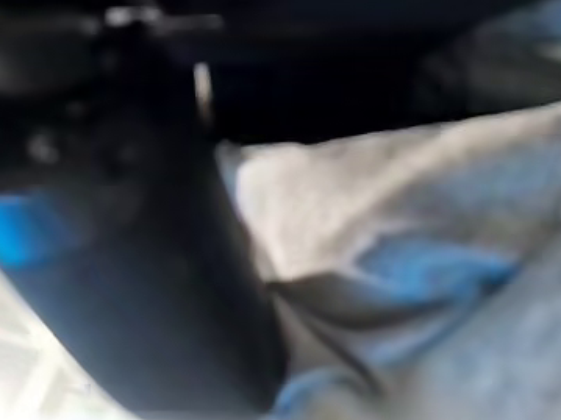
Nearer to camera: the surface at (x=13, y=205), or the surface at (x=457, y=58)?
The surface at (x=13, y=205).
In this picture, how far from the camera is the surface at (x=242, y=297)? Spell it out.
Seventy-six millimetres.
depth from camera for the surface at (x=189, y=327)
Spell it out.
Seventy-two millimetres.
What is the depth value of the surface at (x=532, y=164)? Spell it out.
Eighty-three millimetres.
Tell me the distance between the camera and the surface at (x=217, y=210). Spell it out.
Sixty-seven millimetres.
